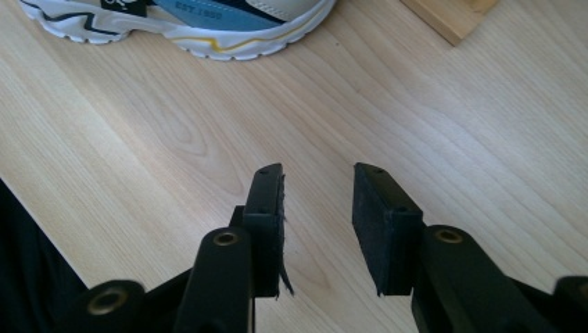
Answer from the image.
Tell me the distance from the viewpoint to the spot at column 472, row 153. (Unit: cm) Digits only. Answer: 18.6
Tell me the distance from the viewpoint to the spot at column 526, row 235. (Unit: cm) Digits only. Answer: 17.9
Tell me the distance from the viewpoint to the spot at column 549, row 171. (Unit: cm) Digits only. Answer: 18.1
